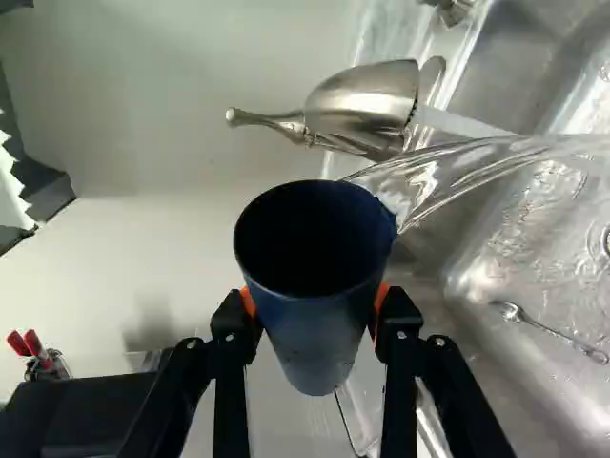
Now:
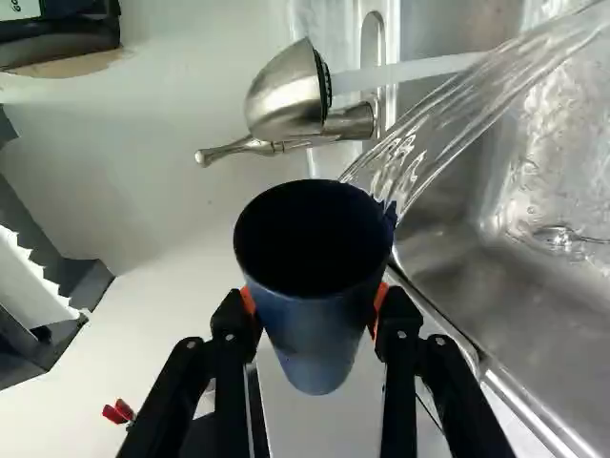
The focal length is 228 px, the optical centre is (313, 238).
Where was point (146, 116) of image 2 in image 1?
[183, 48]
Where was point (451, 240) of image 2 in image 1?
[419, 282]
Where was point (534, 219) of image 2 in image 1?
[493, 289]
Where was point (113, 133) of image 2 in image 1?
[141, 49]
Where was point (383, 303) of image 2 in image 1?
on the gripper
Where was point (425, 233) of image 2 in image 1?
[402, 268]
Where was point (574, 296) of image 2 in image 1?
[505, 366]
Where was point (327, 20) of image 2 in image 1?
[394, 43]
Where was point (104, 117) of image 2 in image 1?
[138, 29]
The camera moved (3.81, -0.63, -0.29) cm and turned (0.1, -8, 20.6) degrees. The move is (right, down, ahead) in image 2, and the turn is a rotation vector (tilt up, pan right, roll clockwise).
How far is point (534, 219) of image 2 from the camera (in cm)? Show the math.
Match in image 1: (493, 289)
Lens distortion: small
With the camera's turn undone = (493, 289) rotated by (-0.1, 8, -20.6) degrees = (559, 214)
Shift in x = 559 - 534 = 25 px
Pixels from centre = 559 - 313 = 246 px
Depth = (focal length × move right - pixels from centre × move ahead) / shift = (228 × 3.81 - 246 × (-0.29)) / 25 = (868.68 - (-71.34)) / 25 = 940.02 / 25 = 37.6 cm
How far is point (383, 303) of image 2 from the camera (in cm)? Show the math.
Match in image 1: it moves with the camera, so can't triangulate
Depth ≈ 13.3 cm
